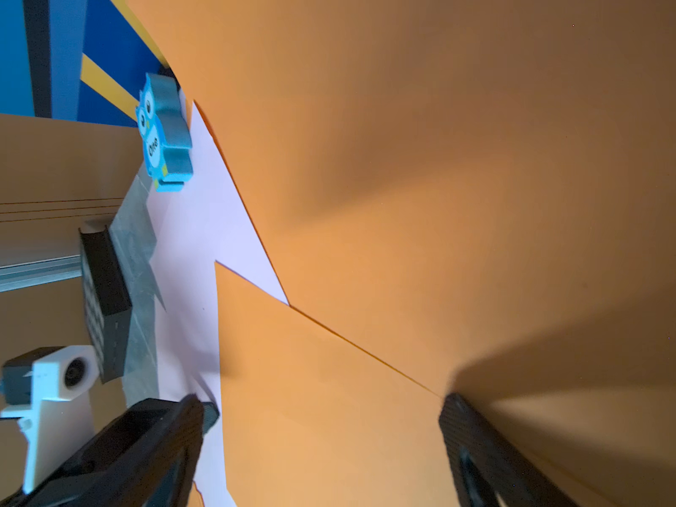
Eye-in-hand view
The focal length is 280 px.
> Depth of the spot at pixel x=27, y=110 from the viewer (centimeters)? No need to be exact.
roughly 20 centimeters
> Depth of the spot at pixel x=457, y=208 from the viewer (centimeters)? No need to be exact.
roughly 9 centimeters
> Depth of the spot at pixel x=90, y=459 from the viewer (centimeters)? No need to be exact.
roughly 21 centimeters
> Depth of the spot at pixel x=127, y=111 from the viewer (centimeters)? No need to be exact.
roughly 24 centimeters
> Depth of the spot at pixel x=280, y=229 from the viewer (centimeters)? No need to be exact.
roughly 15 centimeters
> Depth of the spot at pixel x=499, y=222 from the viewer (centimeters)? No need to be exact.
roughly 8 centimeters
